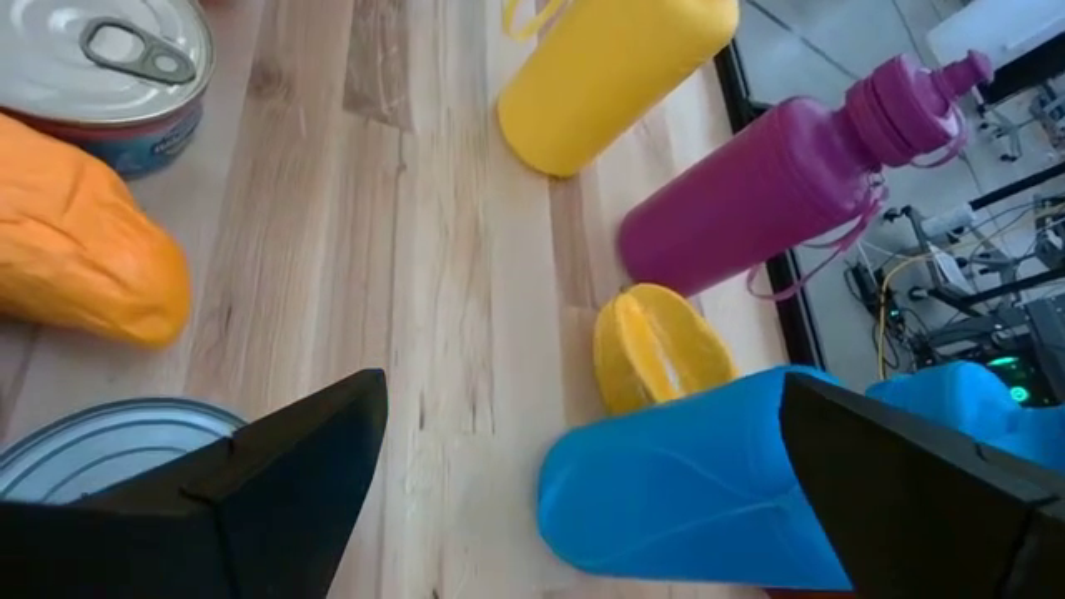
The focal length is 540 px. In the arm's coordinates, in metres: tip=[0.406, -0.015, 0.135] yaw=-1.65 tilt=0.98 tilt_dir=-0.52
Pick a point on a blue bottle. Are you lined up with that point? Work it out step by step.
Blue bottle: pixel (716, 485)
Going straight down, the gripper lands at: (361, 491)
Error right in the image ≈ 0.083 m
Error up in the image ≈ -0.004 m
Image right, in the arm's axes = (cos(yaw), sin(yaw)) = (cos(-1.65), sin(-1.65)) = (-0.079, -0.997)
Image up, in the arm's axes = (-sin(yaw), cos(yaw)) = (0.997, -0.079)
Move = error right × image right + error up × image up = 0.083 × (-0.079, -0.997) + (-0.004) × (0.997, -0.079) = (-0.011, -0.082) m
Goal = tip + move = (0.406, -0.015) + (-0.011, -0.082) = (0.395, -0.097) m
Distance to move = √((-0.011)² + (-0.082)²) = 0.083 m
Lined up (within 0.02 m)? 0.083 ≥ 0.02, so no
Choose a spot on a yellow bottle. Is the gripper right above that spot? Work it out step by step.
Yellow bottle: pixel (614, 69)
Going straight down, the gripper lands at: (361, 491)
Error right in the image ≈ 0.071 m
Error up in the image ≈ 0.201 m
Image right, in the arm's axes = (cos(yaw), sin(yaw)) = (cos(-1.65), sin(-1.65)) = (-0.079, -0.997)
Image up, in the arm's axes = (-sin(yaw), cos(yaw)) = (0.997, -0.079)
Move = error right × image right + error up × image up = 0.071 × (-0.079, -0.997) + 0.201 × (0.997, -0.079) = (0.195, -0.087) m
Goal = tip + move = (0.406, -0.015) + (0.195, -0.087) = (0.601, -0.102) m
Distance to move = √(0.195² + (-0.087)²) = 0.214 m
Lined up (within 0.02 m)? 0.214 ≥ 0.02, so no
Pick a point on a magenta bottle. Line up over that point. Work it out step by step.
Magenta bottle: pixel (766, 180)
Going straight down, the gripper lands at: (361, 491)
Error right in the image ≈ 0.154 m
Error up in the image ≈ 0.155 m
Image right, in the arm's axes = (cos(yaw), sin(yaw)) = (cos(-1.65), sin(-1.65)) = (-0.079, -0.997)
Image up, in the arm's axes = (-sin(yaw), cos(yaw)) = (0.997, -0.079)
Move = error right × image right + error up × image up = 0.154 × (-0.079, -0.997) + 0.155 × (0.997, -0.079) = (0.142, -0.166) m
Goal = tip + move = (0.406, -0.015) + (0.142, -0.166) = (0.548, -0.181) m
Distance to move = √(0.142² + (-0.166)²) = 0.218 m
Lined up before the move (within 0.02 m)? 0.218 ≥ 0.02, so no
